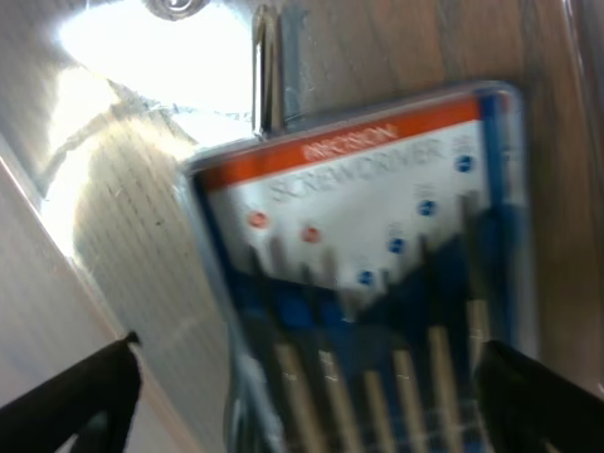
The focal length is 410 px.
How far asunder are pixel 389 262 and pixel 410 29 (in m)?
0.057

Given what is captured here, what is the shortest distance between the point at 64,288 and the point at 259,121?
10.1cm

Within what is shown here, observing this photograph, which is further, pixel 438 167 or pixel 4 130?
pixel 4 130

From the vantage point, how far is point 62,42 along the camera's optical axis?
115 mm

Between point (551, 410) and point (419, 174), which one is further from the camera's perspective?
point (419, 174)

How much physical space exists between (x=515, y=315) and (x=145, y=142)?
11.8cm

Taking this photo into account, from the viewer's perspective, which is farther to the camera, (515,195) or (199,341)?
(199,341)

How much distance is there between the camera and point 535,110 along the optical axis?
98 mm

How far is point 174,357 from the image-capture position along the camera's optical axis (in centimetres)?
15.4

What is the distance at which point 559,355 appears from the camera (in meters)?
0.122

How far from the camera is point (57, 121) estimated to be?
12.5 cm

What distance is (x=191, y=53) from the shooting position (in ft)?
0.356

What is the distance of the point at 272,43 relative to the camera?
10.3 cm

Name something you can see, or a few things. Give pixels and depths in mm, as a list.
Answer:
- pack (371, 189): 99 mm

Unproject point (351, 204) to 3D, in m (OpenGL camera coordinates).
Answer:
(0.012, 0.005, -0.101)

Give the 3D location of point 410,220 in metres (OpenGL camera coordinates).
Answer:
(0.027, 0.001, -0.101)

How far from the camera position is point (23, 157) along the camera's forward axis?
133mm

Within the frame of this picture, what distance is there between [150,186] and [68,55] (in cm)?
4.3
